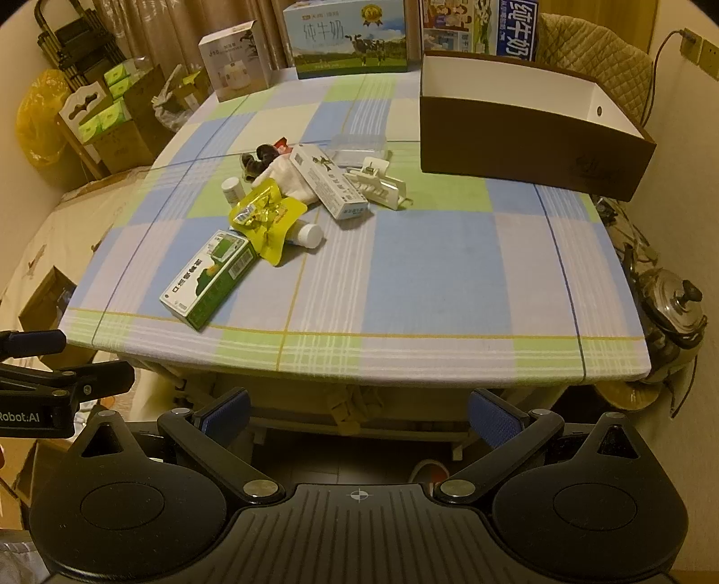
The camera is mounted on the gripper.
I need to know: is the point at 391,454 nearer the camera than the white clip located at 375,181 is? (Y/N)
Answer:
N
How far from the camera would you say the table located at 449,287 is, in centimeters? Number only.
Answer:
33.4
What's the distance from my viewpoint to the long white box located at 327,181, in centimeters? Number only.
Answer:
37.3
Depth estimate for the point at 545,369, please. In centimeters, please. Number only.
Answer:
27.5
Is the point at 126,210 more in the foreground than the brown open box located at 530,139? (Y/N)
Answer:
N
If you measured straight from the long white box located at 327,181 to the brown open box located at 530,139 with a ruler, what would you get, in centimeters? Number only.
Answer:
26.4
